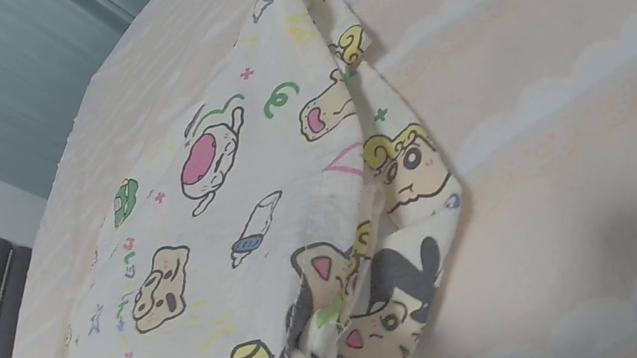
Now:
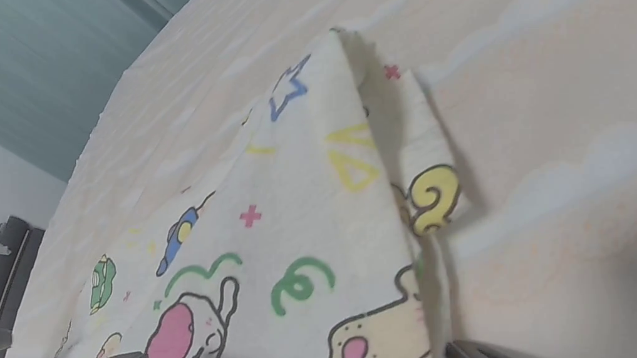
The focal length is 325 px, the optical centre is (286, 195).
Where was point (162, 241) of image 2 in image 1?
[179, 140]
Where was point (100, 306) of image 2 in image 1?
[126, 217]
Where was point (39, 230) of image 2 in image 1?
[24, 247]
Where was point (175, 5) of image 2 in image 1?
[135, 5]
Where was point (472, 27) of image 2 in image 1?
out of view
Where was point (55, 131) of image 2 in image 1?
[28, 146]
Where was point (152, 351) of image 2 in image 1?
[187, 174]
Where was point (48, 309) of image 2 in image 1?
[59, 279]
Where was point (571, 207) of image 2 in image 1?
[432, 35]
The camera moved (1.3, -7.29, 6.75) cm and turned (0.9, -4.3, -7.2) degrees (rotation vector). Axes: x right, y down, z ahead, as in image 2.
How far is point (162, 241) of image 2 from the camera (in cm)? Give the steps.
Same point in image 1: (179, 140)
Lens distortion: small
With the camera's turn undone = (179, 140) rotated by (-0.9, 4.3, 7.2) degrees = (213, 135)
Shift in y = 135 − 241 = -106 px
Pixels from centre = 135 − 195 = -60 px
Depth = (focal length × move down − pixels from centre × move ahead) / shift = (325 × (-7.29) − (-60) × 6.75) / (-106) = (-2369.25 − (-405)) / (-106) = -1964.25 / (-106) = 18.5 cm
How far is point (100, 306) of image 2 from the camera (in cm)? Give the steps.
Same point in image 1: (126, 217)
Lens distortion: too large to triangulate
Estimated depth ≈ 20.2 cm
